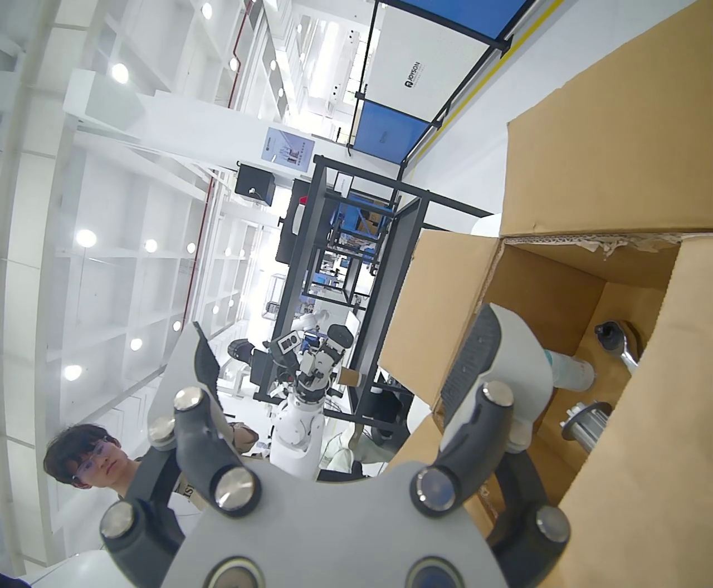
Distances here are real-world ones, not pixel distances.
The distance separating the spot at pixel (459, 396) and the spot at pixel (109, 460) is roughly 1.337 meters.
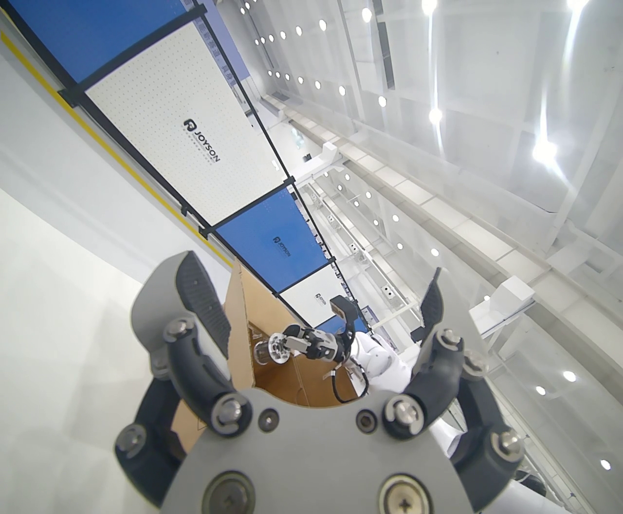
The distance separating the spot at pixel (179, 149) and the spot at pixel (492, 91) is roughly 8.210 meters.
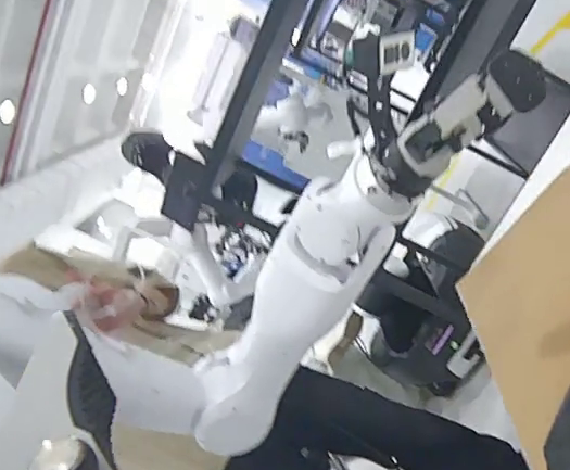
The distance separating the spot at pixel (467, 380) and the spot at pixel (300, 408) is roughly 1.029 meters.
